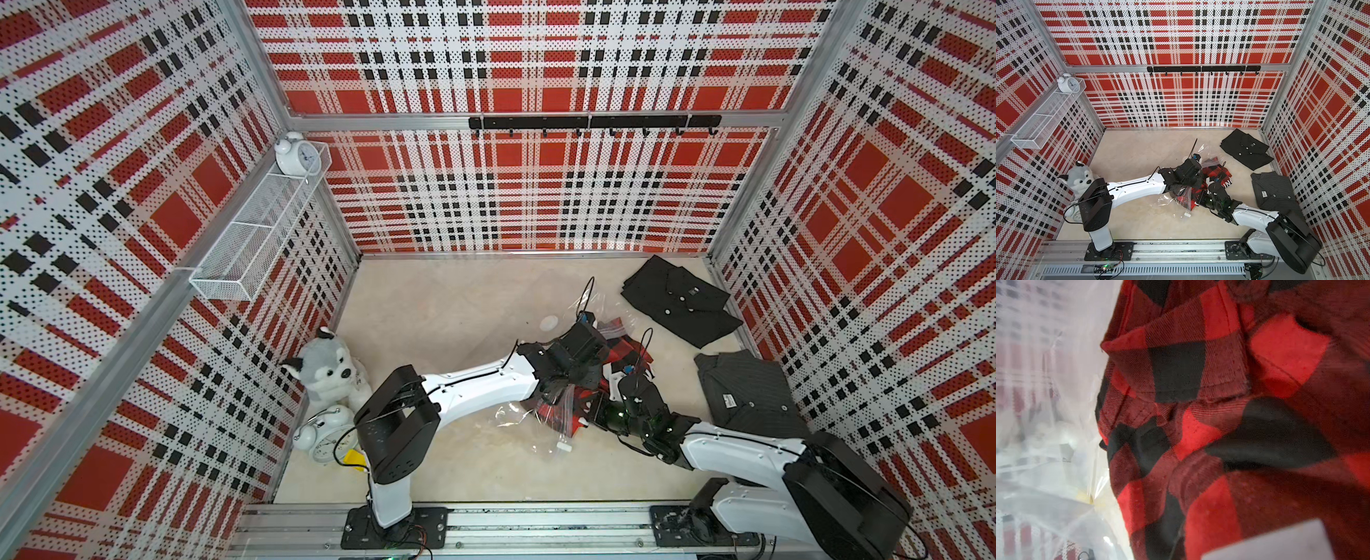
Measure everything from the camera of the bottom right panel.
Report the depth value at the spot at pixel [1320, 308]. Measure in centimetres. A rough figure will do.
6 centimetres

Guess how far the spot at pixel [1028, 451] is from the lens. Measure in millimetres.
463 millimetres

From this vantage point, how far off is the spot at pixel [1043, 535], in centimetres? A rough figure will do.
61 centimetres

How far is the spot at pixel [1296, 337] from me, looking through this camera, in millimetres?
71 millimetres

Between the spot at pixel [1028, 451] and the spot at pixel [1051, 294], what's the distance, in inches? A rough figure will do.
19 inches

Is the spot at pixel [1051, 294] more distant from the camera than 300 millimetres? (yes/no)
yes

